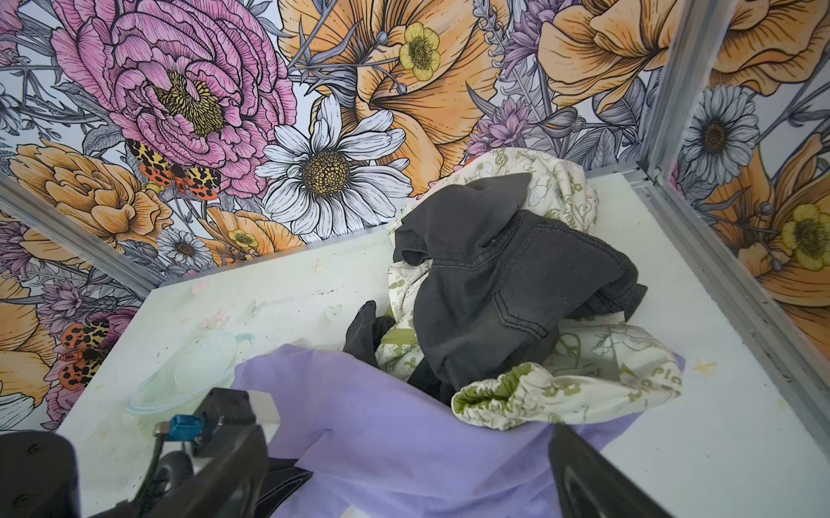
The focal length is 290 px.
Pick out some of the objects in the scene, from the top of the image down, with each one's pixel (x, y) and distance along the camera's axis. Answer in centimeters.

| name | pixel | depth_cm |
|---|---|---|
| white green patterned cloth | [558, 188] | 40.7 |
| black fabric | [495, 293] | 30.1 |
| black fabric | [364, 335] | 37.2 |
| white green patterned cloth | [593, 374] | 27.0 |
| black fabric | [423, 378] | 32.6 |
| purple cloth | [371, 441] | 28.2 |

